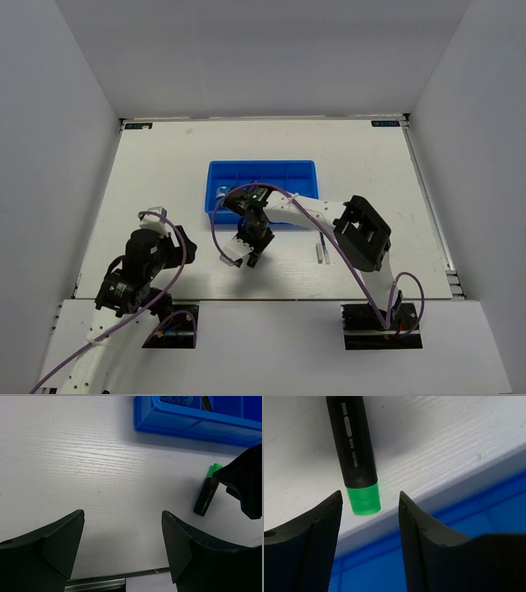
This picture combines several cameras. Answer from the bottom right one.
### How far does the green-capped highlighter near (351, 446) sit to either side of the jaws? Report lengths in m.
Left 0.013 m

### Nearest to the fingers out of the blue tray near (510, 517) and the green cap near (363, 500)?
The green cap

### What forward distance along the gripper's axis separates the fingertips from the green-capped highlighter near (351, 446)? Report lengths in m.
About 0.029 m

